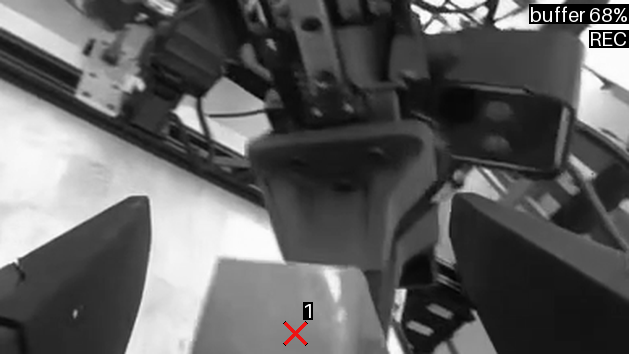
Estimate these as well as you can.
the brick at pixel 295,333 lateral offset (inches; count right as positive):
-0.1
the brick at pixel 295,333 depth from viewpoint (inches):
3.2
